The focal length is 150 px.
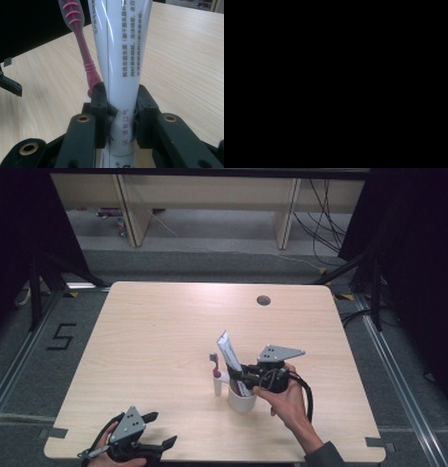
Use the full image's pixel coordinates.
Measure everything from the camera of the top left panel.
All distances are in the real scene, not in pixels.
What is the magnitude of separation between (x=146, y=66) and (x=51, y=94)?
19.5 cm

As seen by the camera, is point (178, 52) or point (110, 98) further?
point (178, 52)

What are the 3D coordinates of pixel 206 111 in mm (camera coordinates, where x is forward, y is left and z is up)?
(217, -131, -38)

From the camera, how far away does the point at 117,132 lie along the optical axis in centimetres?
8.3

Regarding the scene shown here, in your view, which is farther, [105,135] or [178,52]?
[178,52]

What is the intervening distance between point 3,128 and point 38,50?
0.255 metres

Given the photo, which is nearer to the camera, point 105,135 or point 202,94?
point 105,135

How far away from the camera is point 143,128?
0.079 metres

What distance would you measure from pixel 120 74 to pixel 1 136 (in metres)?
0.264

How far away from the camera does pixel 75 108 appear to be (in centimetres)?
25.7

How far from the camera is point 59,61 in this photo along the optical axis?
1.214ft

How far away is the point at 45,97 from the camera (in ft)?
0.943

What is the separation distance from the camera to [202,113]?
8.50 inches

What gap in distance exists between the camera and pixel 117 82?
7.5cm

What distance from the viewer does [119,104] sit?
0.079 metres

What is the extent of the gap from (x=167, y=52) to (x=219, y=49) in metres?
0.095

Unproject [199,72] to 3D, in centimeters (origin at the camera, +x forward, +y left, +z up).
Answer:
(27.3, -15.1, 2.0)
